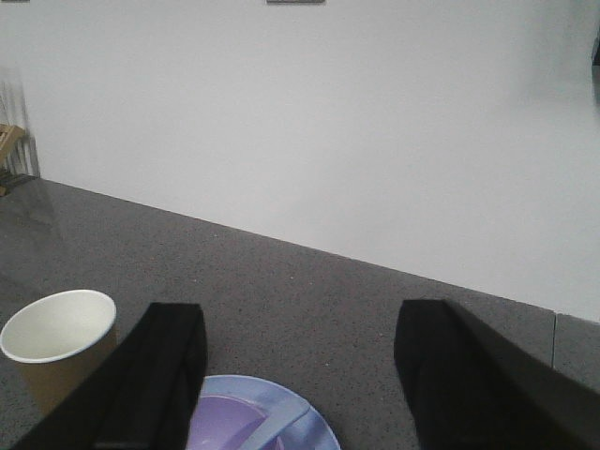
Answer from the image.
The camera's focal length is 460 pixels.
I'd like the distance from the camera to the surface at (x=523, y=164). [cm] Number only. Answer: 54
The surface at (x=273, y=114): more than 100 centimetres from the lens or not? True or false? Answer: False
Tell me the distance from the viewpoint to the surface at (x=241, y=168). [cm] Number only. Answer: 74
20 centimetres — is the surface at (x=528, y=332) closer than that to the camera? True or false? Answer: False
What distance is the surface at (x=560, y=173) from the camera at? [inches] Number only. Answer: 21
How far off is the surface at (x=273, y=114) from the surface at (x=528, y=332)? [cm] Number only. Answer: 44
